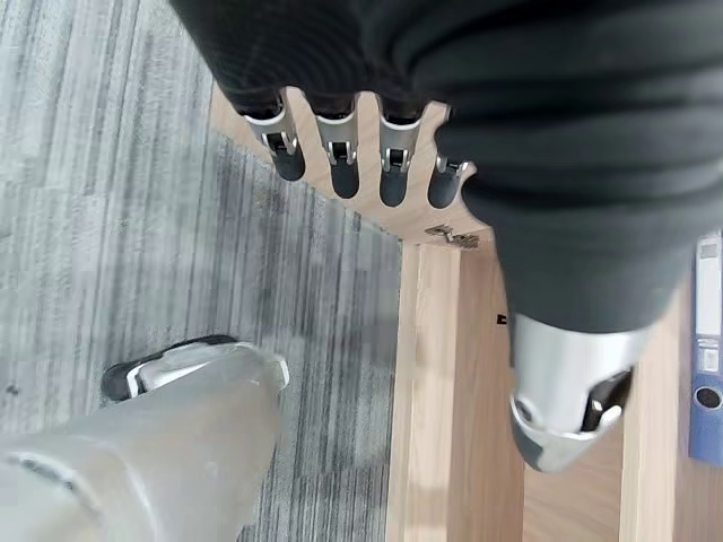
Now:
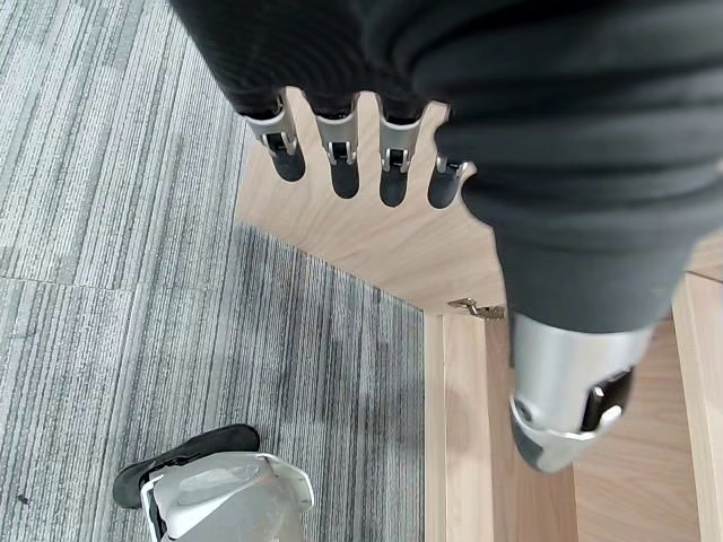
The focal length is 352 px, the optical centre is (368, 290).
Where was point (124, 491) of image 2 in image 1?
[112, 386]
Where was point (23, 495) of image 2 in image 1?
[12, 387]
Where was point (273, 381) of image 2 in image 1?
[254, 297]
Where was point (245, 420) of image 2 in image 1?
[227, 331]
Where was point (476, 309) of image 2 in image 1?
[451, 237]
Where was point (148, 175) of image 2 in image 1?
[116, 75]
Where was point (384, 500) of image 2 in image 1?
[356, 408]
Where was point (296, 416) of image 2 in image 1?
[276, 330]
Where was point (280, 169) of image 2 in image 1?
on the gripper
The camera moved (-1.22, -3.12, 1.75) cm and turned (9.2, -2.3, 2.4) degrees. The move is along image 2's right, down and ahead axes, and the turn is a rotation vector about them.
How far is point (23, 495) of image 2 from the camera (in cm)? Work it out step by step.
Match in image 1: (12, 387)
Lens distortion: small
With the camera's turn undone = (12, 387) rotated by (-9.2, 2.3, -2.4) degrees = (24, 461)
Disparity in y = 461 − 495 = -34 px
Pixels from centre = 461 − 290 = 171 px
Depth = (focal length × move down − pixels from centre × move ahead) ÷ disparity = (352 × (-3.12) − 171 × 1.75) ÷ (-34) = (-1098.24 − 299.25) ÷ (-34) = -1397.49 ÷ (-34) = 41.1 cm
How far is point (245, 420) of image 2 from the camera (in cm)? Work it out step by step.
Match in image 1: (227, 331)
Lens distortion: small
With the camera's turn undone = (227, 331) rotated by (-9.2, 2.3, -2.4) degrees = (242, 395)
Disparity in y = 395 − 420 = -25 px
Pixels from centre = 395 − 290 = 105 px
Depth = (focal length × move down − pixels from centre × move ahead) ÷ disparity = (352 × (-3.12) − 105 × 1.75) ÷ (-25) = (-1098.24 − 183.75) ÷ (-25) = -1281.99 ÷ (-25) = 51.3 cm
